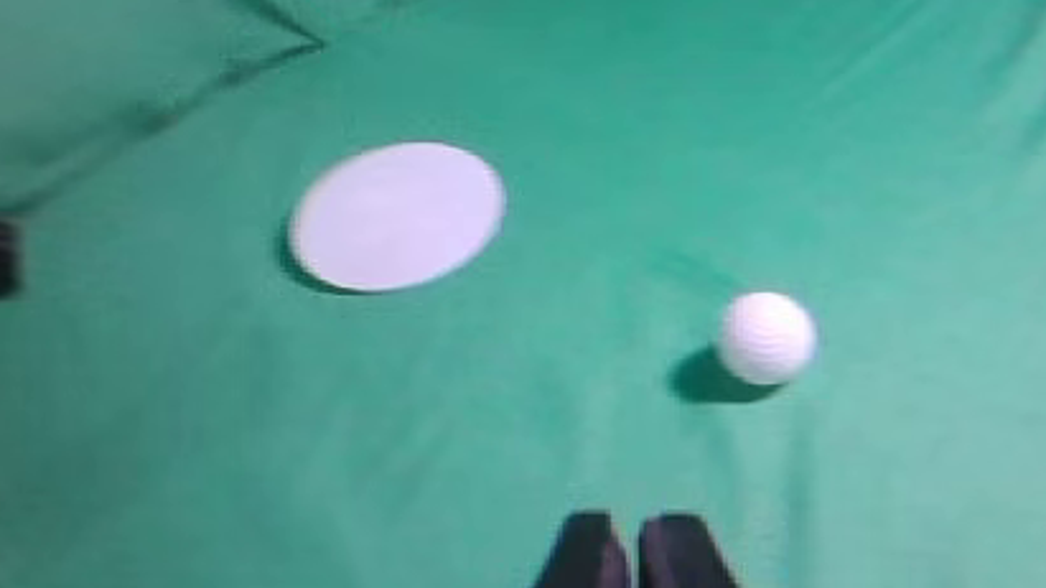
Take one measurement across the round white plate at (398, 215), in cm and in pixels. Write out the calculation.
True size ~ 12.4 cm
Edges: (290, 243), (503, 190)
Apparent size = sqrt((503 - 290)**2 + (243 - 190)**2) = 219 px
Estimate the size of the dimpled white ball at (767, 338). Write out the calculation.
True size ~ 4.1 cm
Edges: (724, 324), (813, 354)
Apparent size = sqrt((813 - 724)**2 + (354 - 324)**2) = 94 px
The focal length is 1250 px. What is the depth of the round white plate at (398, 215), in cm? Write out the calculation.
Distance from the camera = focal length * true size / apparent size = 1250 * 12.4 / 219 = 70.8 cm
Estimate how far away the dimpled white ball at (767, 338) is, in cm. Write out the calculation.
Distance from the camera = focal length * true size / apparent size = 1250 * 4.1 / 94 = 54.5 cm
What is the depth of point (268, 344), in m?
0.655
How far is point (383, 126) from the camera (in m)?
0.824
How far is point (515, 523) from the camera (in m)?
0.518
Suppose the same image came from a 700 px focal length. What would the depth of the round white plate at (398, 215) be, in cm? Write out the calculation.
Distance from the camera = focal length * true size / apparent size = 700 * 12.4 / 219 = 39.6 cm
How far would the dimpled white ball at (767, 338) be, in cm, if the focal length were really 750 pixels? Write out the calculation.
Distance from the camera = focal length * true size / apparent size = 750 * 4.1 / 94 = 32.7 cm
